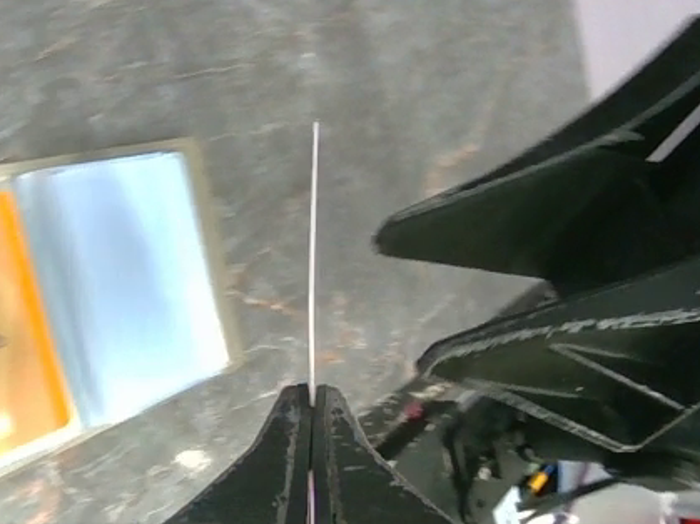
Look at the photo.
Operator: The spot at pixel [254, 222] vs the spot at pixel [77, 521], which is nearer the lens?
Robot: The spot at pixel [77, 521]
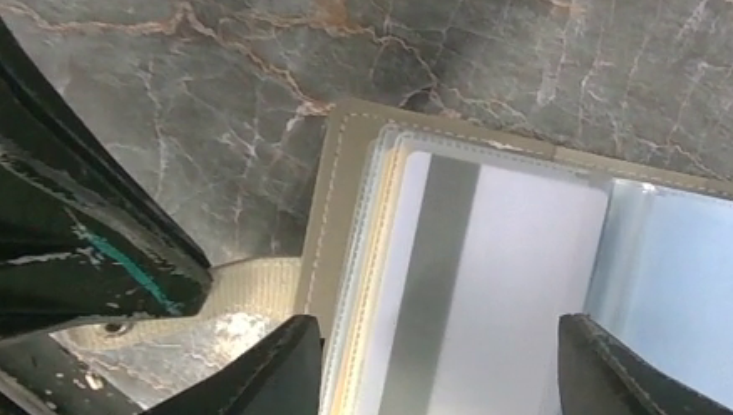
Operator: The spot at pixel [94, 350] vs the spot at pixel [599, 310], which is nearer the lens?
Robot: The spot at pixel [599, 310]
